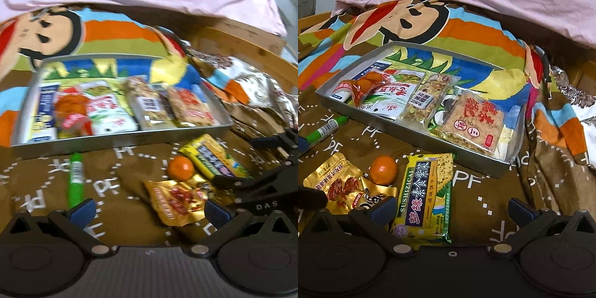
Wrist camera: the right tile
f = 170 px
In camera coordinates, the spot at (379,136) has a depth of 22.2 cm.
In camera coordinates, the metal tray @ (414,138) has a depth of 20.3 cm.
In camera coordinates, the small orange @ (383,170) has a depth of 16.6 cm.
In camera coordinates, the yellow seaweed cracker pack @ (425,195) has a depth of 14.8 cm.
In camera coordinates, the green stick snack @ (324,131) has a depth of 20.4 cm.
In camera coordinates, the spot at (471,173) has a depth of 19.1 cm.
